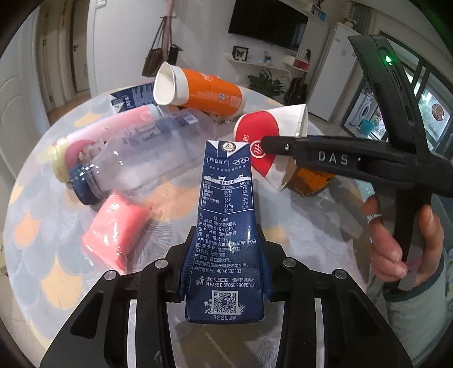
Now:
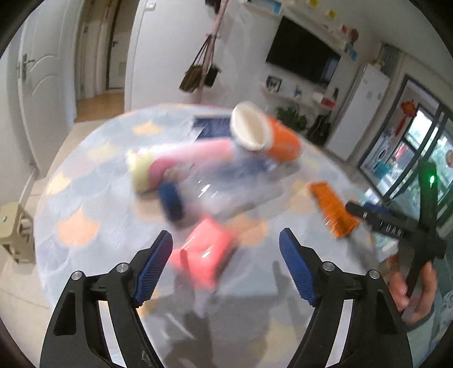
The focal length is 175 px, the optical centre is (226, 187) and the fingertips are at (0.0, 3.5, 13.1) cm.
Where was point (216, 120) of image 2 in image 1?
[137, 88]
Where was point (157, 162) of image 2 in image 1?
[71, 146]
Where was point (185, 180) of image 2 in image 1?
[95, 157]
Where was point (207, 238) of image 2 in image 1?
[110, 213]
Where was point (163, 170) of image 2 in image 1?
[77, 153]
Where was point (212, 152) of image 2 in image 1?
[127, 120]
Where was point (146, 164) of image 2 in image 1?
[62, 151]
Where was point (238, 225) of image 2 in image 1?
[159, 196]
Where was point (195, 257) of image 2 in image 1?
[99, 237]
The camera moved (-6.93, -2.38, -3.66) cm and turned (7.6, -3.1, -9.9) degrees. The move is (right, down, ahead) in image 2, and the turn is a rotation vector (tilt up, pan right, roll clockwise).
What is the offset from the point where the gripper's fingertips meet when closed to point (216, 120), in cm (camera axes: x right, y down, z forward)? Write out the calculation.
Match in image 1: (137, 88)
Lens distortion: too large to triangulate
Depth by eye ≈ 23.7 cm
Right of the camera ≈ -1.5 cm
Down from the camera ≈ -9.6 cm
From the fingertips = (right, down, depth) − fingertips = (-1.5, -9.6, 23.7) − (0.0, 3.5, 13.1) = (-1.5, -13.1, 10.6) cm
Would the fingertips close on that exact spot? no
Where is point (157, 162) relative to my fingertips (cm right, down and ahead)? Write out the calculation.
Match in image 1: (71, 146)
Lens distortion: too large to triangulate
Depth by eye ≈ 16.7 cm
Right of the camera ≈ -7.0 cm
Down from the camera ≈ -2.6 cm
From the fingertips = (right, down, depth) − fingertips = (-7.0, -2.6, 16.7) − (0.0, 3.5, 13.1) = (-7.0, -6.1, 3.6) cm
Would the fingertips close on that exact spot? no
